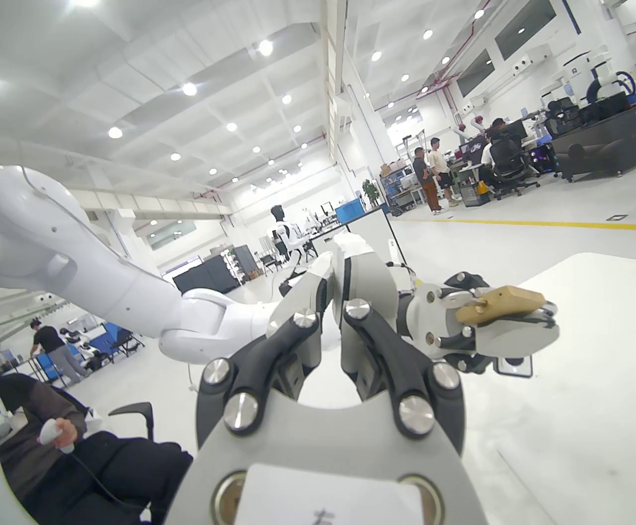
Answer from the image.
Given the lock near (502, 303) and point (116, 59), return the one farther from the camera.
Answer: point (116, 59)
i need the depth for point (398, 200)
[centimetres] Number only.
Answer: 592.1
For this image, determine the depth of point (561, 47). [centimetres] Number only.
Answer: 385.5
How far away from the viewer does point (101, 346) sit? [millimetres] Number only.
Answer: 4212
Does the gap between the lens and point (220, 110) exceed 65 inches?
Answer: yes
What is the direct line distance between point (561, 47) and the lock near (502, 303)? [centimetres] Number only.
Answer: 681.7
